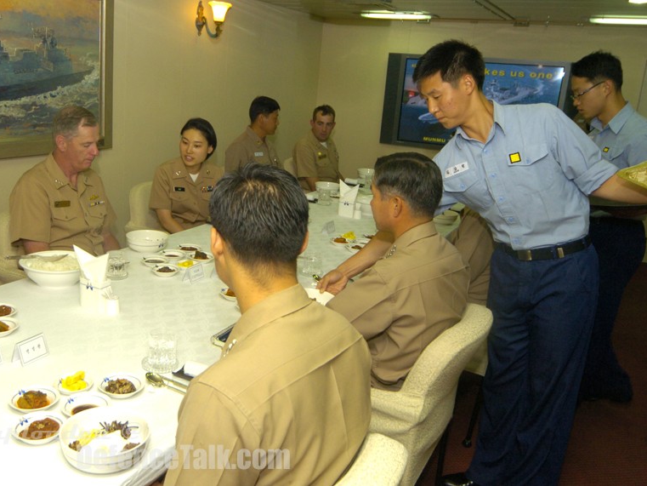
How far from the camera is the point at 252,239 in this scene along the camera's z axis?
3.92 feet

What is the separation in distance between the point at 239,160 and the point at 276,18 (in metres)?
2.32

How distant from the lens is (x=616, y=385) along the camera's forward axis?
354 centimetres

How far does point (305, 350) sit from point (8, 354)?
1100 millimetres

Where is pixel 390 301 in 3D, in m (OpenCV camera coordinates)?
(0.22, 0.20, 1.93)

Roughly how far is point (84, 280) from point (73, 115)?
1196 mm

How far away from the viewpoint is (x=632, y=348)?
175 inches

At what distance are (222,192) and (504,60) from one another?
20.2 ft

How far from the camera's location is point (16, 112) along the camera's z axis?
3.68 metres

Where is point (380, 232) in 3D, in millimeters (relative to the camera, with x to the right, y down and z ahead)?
(260, -47, 2633)

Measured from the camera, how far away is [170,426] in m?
1.46

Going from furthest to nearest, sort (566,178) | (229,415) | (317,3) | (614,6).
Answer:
(317,3)
(614,6)
(566,178)
(229,415)

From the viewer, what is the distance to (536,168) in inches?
87.4

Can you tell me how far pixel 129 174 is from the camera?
4.87 meters

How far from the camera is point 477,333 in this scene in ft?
6.05

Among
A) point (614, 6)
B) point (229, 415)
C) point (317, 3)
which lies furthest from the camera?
point (317, 3)

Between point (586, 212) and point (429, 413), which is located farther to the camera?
point (586, 212)

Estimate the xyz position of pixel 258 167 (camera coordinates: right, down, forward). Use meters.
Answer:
(-0.14, -0.17, 1.28)

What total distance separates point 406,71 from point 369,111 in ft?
2.35

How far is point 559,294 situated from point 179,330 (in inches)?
57.1

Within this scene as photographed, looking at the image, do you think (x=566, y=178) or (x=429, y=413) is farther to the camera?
(x=566, y=178)

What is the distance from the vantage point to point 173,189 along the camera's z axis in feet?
12.6
